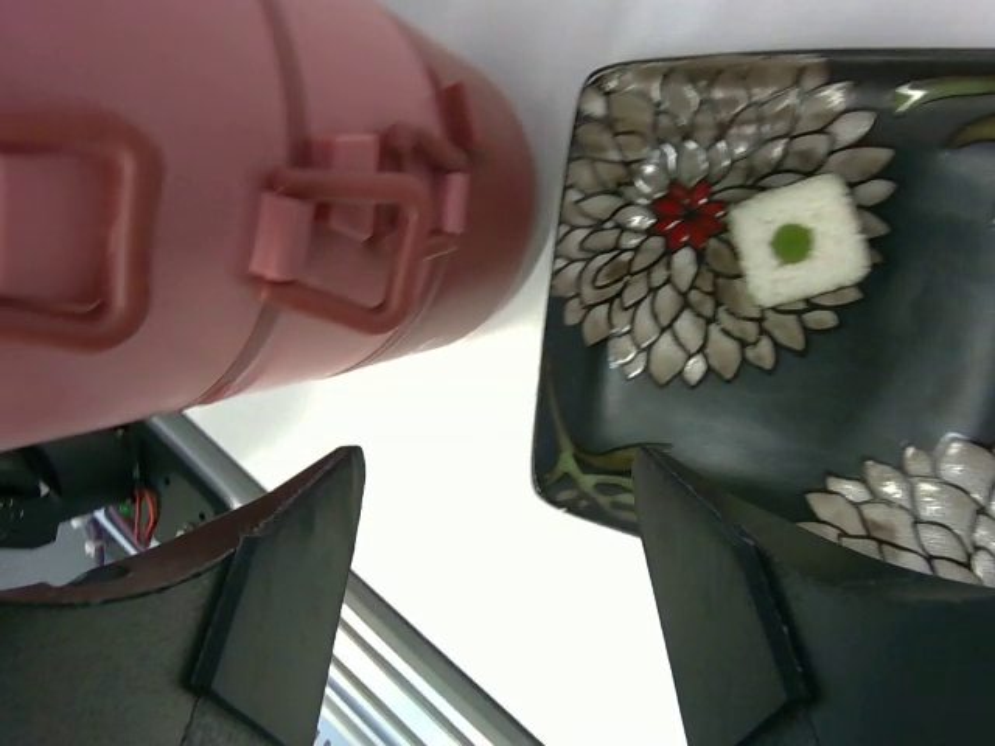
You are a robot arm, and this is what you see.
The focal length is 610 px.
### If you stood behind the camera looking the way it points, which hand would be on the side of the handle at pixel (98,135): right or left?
left

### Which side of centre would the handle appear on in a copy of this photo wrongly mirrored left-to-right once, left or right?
right

